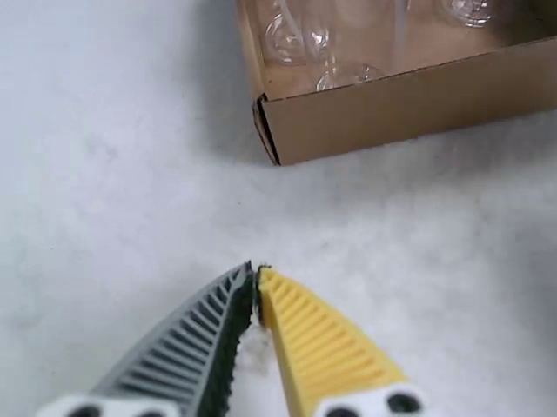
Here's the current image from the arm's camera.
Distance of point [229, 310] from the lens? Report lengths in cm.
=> 11.0 cm
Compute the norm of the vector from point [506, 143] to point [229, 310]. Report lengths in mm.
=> 154 mm
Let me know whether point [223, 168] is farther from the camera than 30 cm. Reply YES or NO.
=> NO
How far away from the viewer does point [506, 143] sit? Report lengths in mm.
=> 186 mm
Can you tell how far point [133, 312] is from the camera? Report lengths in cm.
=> 18.3 cm
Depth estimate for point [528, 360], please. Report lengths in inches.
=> 5.8 in
